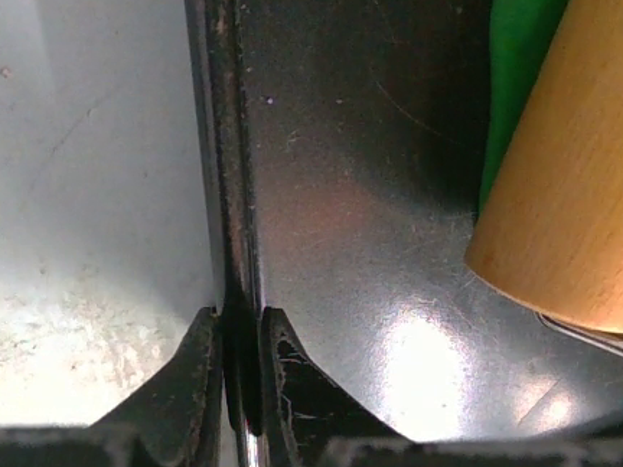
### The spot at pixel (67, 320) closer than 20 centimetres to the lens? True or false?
True

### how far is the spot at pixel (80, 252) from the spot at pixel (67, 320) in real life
Around 17 millimetres

